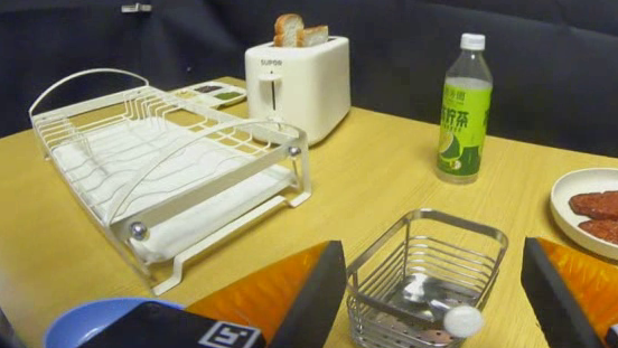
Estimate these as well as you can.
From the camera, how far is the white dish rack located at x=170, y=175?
474 mm
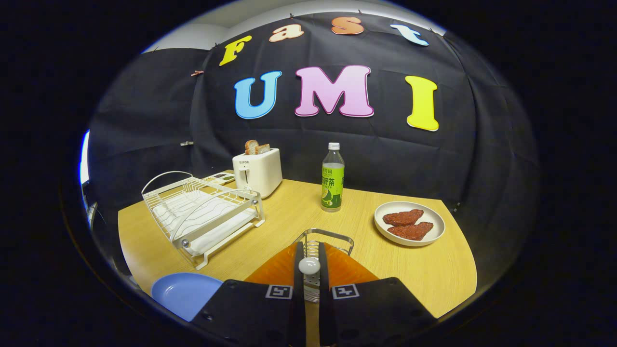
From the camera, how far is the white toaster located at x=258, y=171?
479 mm
